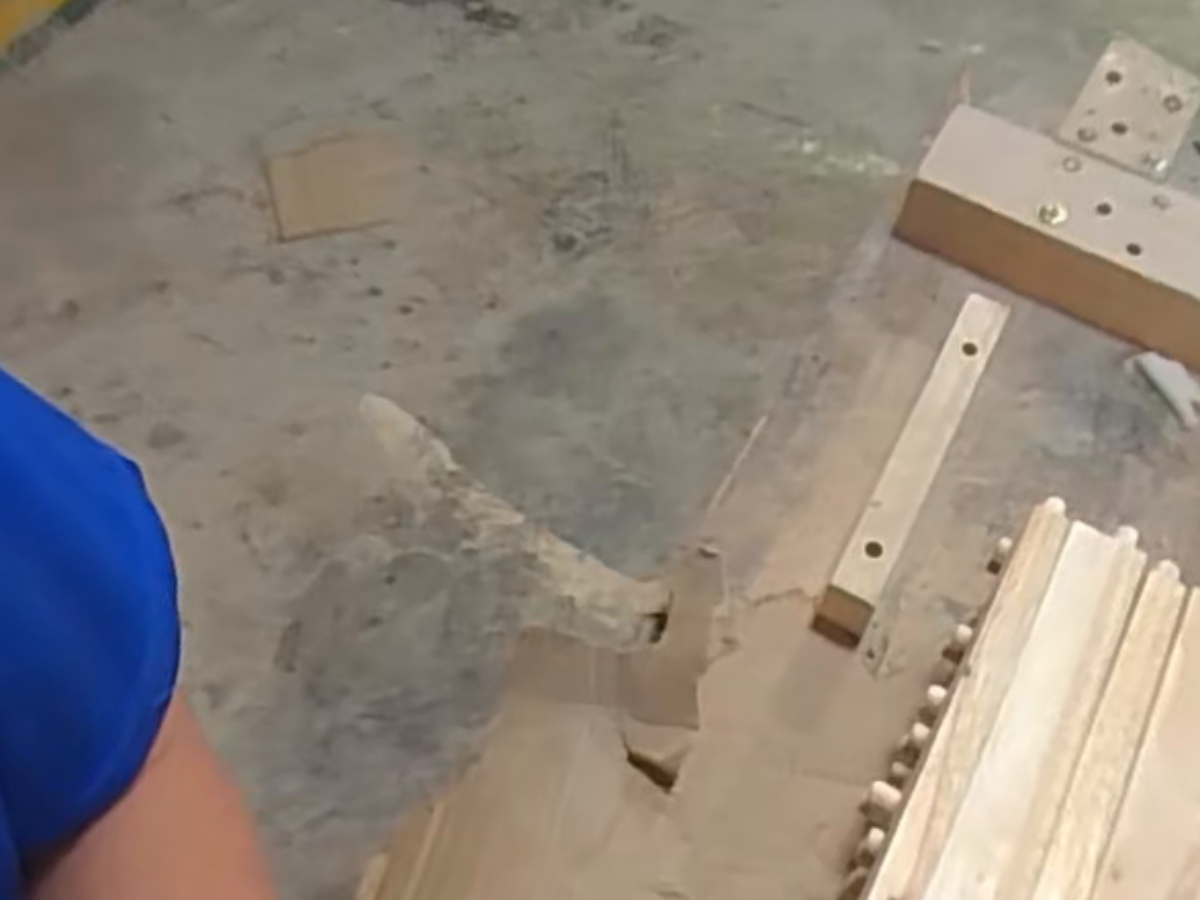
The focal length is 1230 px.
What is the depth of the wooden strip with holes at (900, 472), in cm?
71.7
